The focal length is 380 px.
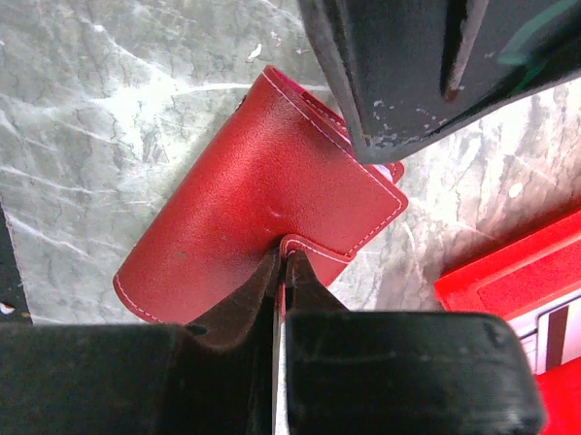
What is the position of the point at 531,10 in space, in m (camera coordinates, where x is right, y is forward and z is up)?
(0.040, 0.061, 0.034)

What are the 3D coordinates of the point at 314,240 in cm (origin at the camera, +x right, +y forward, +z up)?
(0.9, 15.1, -0.9)

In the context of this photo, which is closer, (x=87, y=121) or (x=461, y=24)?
(x=461, y=24)

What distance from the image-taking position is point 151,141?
140mm

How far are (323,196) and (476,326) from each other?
10.8cm

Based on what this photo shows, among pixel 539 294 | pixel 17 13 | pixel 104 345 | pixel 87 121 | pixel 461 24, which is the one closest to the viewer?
pixel 104 345

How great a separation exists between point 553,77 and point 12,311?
235 mm

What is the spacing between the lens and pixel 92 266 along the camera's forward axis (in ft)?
0.54

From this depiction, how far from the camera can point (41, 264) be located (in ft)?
0.53

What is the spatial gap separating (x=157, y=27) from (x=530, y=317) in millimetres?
241

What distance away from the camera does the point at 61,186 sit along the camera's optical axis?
144 mm

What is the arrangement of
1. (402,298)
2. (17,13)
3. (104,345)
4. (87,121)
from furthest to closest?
(402,298) → (87,121) → (17,13) → (104,345)

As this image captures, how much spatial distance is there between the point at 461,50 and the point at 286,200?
3.28 inches

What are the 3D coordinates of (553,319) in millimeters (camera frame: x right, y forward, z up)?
(158, 224, -61)

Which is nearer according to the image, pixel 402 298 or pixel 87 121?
pixel 87 121

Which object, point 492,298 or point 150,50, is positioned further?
point 492,298

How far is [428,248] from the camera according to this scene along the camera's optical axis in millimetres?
195

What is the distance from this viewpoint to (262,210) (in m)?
0.14

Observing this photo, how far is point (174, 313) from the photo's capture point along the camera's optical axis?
0.15m

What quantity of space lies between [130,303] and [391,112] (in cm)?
12.3

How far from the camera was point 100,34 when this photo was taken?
11.9 centimetres

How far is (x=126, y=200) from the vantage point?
15.2 centimetres

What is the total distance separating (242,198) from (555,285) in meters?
0.14
